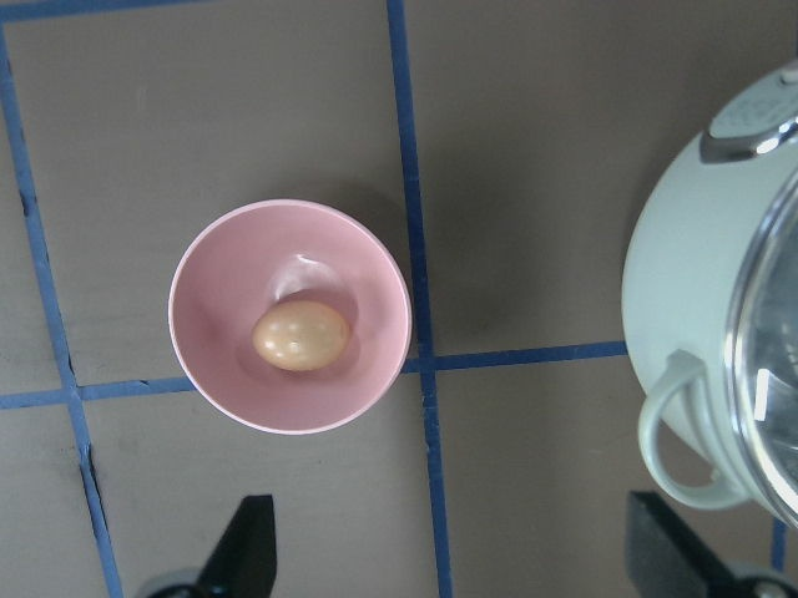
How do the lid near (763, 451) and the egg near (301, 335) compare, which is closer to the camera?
The lid.
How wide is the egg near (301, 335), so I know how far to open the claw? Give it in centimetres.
5.9 cm.
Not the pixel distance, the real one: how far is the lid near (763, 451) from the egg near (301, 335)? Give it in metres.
0.241 m.
